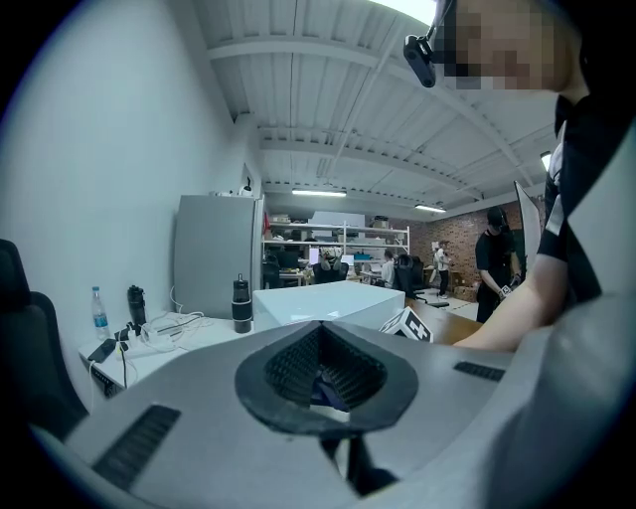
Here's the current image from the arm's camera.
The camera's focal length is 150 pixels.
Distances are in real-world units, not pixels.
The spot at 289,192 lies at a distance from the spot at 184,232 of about 3.27m.
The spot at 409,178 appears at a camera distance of 2.91m.
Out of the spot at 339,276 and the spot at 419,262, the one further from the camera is the spot at 419,262.
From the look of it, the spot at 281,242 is 3.42m from the camera.
